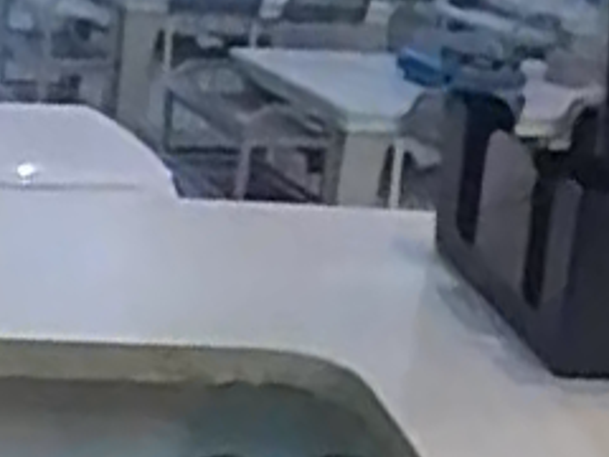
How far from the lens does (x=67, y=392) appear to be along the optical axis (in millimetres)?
881

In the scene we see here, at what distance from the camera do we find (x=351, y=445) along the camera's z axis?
93.6cm

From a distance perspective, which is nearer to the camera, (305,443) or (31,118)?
(305,443)

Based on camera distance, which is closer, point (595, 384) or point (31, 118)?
point (595, 384)

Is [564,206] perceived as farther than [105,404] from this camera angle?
No

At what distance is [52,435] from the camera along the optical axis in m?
0.90

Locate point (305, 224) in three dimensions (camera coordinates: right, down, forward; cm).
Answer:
(0.1, -0.3, 108.5)

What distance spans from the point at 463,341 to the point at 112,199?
36.3 cm

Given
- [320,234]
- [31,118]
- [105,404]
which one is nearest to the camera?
[105,404]

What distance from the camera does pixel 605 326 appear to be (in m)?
0.78

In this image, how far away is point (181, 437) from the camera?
915mm

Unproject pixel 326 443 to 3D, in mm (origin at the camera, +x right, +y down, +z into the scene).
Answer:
(14, 136, 931)

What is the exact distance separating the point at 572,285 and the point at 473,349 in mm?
74

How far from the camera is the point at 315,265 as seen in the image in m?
1.09

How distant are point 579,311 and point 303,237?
34.1 cm

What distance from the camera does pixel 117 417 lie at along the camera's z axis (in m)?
0.91

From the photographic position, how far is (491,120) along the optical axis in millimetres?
886

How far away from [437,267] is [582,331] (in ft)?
0.58

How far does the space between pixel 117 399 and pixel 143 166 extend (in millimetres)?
594

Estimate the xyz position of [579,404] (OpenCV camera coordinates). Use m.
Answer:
(0.143, 0.092, 0.771)

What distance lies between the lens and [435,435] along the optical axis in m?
0.73

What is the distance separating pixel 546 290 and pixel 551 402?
2.32 inches

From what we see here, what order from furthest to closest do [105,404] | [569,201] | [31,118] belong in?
[31,118] > [105,404] > [569,201]
